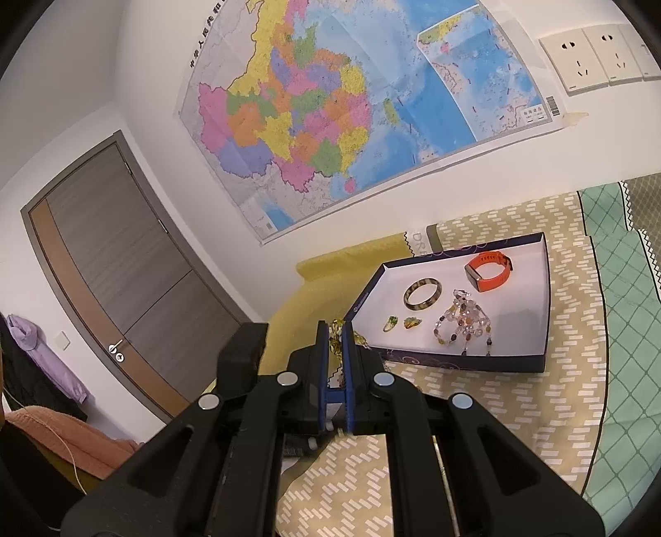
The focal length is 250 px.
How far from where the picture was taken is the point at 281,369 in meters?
0.438

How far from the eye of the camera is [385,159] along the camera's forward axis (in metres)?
0.433

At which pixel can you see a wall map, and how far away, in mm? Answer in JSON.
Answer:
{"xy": [351, 115], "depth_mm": 407}

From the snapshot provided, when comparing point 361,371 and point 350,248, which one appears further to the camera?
point 350,248

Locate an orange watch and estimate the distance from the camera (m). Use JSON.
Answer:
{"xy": [489, 270], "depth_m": 0.310}

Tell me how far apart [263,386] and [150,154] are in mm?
1664

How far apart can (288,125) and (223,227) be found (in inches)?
27.90

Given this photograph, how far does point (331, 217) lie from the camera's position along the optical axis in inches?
24.48

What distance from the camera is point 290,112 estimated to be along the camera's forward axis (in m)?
0.472

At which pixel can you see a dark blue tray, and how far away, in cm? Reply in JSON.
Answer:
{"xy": [467, 363], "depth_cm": 21.5}

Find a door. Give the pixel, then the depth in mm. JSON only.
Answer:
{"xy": [115, 268], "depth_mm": 1108}

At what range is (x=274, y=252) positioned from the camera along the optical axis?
36.20 inches

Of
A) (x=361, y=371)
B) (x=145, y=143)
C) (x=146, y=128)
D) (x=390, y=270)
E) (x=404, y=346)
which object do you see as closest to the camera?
(x=361, y=371)

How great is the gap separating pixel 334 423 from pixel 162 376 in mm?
1550

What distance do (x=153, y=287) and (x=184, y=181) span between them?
0.687m

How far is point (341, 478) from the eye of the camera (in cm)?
19.5

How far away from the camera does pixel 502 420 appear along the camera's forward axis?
0.504ft

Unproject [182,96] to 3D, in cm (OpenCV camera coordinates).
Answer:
(-52.4, -58.9, 62.3)

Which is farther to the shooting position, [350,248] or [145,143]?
[145,143]

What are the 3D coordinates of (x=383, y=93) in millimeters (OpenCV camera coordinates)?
(84, -283, 345)

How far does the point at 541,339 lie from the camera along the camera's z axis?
0.183 metres

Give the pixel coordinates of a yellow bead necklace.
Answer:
[336,330]
